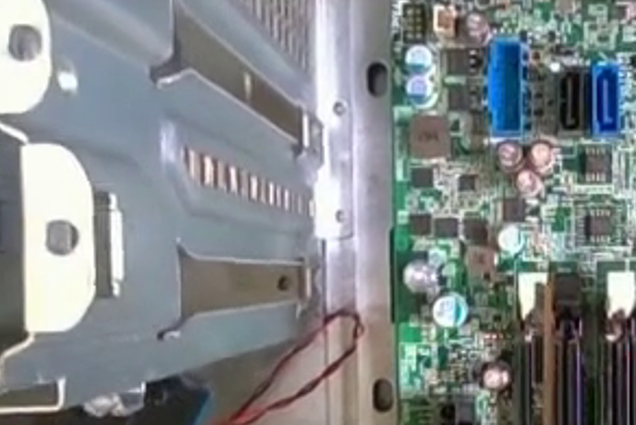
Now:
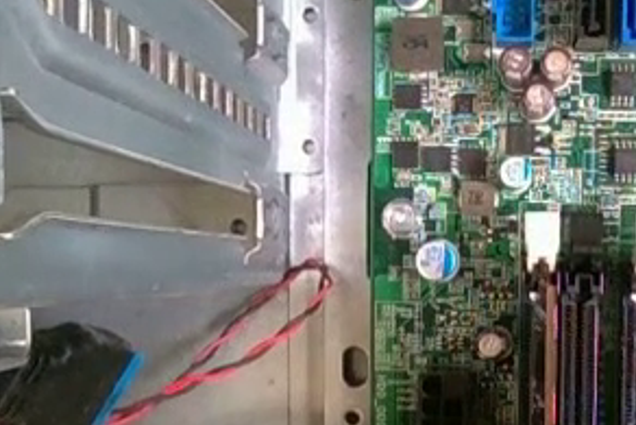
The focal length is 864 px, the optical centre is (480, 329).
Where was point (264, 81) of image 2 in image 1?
[307, 171]
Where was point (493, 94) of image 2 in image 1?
[491, 174]
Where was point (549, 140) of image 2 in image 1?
[537, 210]
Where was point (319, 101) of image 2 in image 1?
[348, 178]
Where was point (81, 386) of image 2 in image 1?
[174, 420]
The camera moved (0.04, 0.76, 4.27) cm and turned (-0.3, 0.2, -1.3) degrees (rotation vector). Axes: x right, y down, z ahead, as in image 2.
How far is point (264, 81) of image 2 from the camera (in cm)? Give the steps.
Match in image 1: (307, 171)
Lens distortion: small
Without the rotation = (307, 171) rotated by (0.3, -0.2, 1.3) degrees = (307, 162)
Disparity in y = 162 - 81 = 81 px
Pixels from centre = 162 - 329 = -167 px
Depth = (focal length * move down - pixels from centre * move ahead) / disparity = (864 * 0.76 - (-167) * 4.27) / 81 = (656.64 - (-713.09)) / 81 = 1369.73 / 81 = 16.9 cm
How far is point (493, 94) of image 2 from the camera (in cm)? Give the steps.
Match in image 1: (491, 174)
Lens distortion: small
Without the rotation = (491, 174) rotated by (0.3, -0.2, 1.3) degrees = (492, 170)
Disparity in y = 170 - 94 = 76 px
Pixels from centre = 170 - 329 = -159 px
Depth = (focal length * move down - pixels from centre * move ahead) / disparity = (864 * 0.76 - (-159) * 4.27) / 76 = (656.64 - (-678.93)) / 76 = 1335.57 / 76 = 17.6 cm
